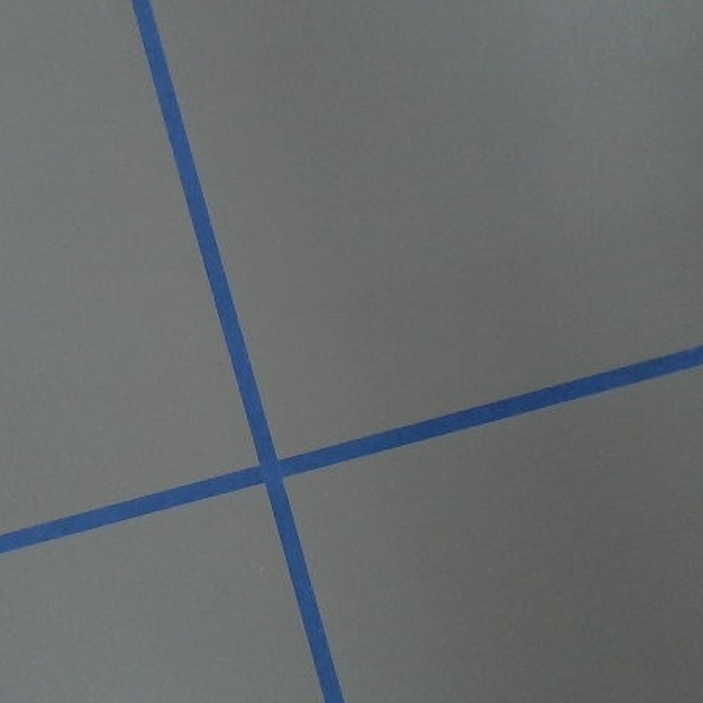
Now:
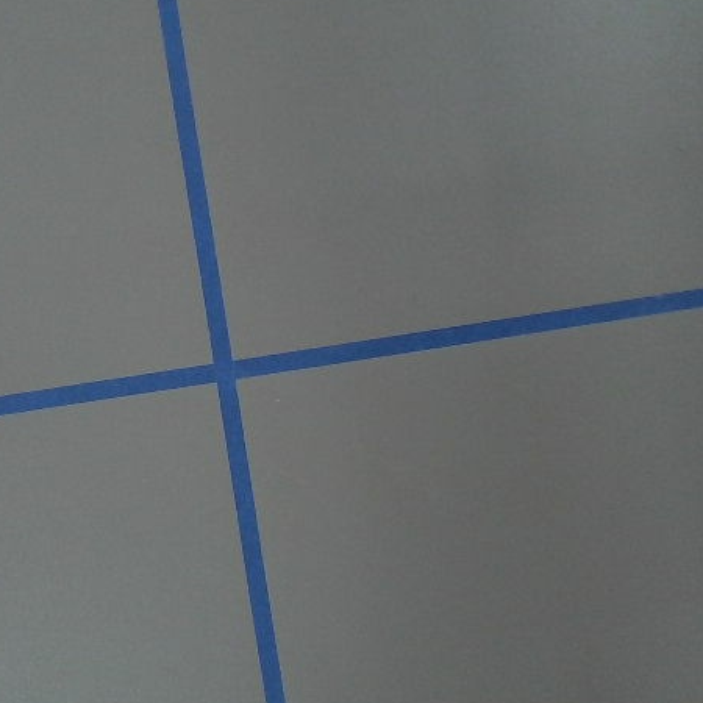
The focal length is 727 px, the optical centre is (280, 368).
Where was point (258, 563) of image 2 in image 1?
[325, 656]
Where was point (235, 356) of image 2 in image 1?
[279, 455]
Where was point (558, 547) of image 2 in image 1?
[623, 611]
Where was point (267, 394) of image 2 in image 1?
[315, 489]
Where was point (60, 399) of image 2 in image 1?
[118, 515]
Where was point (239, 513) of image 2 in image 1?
[301, 608]
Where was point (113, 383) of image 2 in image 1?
[167, 494]
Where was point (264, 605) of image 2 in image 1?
[336, 697]
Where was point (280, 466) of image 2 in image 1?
[335, 558]
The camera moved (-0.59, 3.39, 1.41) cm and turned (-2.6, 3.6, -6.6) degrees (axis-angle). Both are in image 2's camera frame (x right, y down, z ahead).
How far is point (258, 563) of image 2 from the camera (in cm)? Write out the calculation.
In image 1: (325, 656)
Lens distortion: small
Without the rotation = (325, 656) rotated by (2.6, -3.6, 6.6) degrees = (248, 619)
Shift in y = 619 − 563 = 56 px
Pixels from centre = 619 − 368 = 251 px
Depth = (focal length × move down − pixels from centre × move ahead) / shift = (727 × 3.39 − 251 × 1.41) / 56 = (2464.53 − 353.91) / 56 = 2110.62 / 56 = 37.7 cm
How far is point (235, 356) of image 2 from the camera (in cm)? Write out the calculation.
In image 1: (279, 455)
Lens distortion: small
Without the rotation = (279, 455) rotated by (2.6, -3.6, 6.6) degrees = (225, 419)
Shift in y = 419 − 356 = 63 px
Pixels from centre = 419 − 368 = 51 px
Depth = (focal length × move down − pixels from centre × move ahead) / shift = (727 × 3.39 − 51 × 1.41) / 63 = (2464.53 − 71.91) / 63 = 2392.62 / 63 = 38.0 cm
